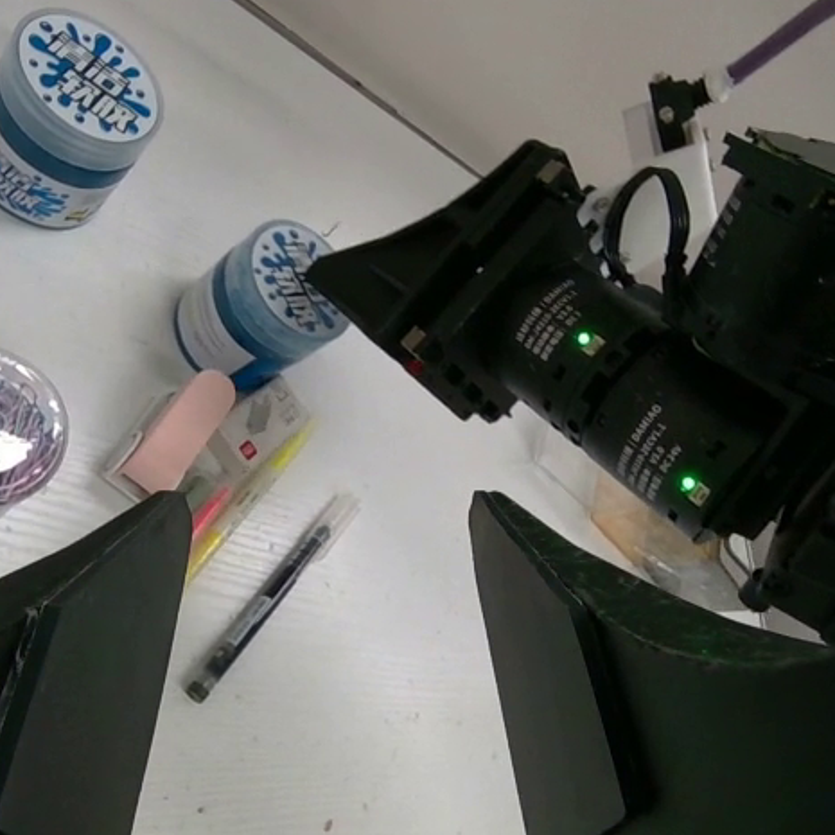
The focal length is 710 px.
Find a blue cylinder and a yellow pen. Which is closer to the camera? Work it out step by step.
Blue cylinder: pixel (252, 318), depth ≈ 32.3 cm
Yellow pen: pixel (252, 491), depth ≈ 36.3 cm
Compare the depths: 32.3 < 36.3
Closer: blue cylinder
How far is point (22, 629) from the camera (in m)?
0.08
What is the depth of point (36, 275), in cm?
32.1
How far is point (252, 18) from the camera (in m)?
0.48
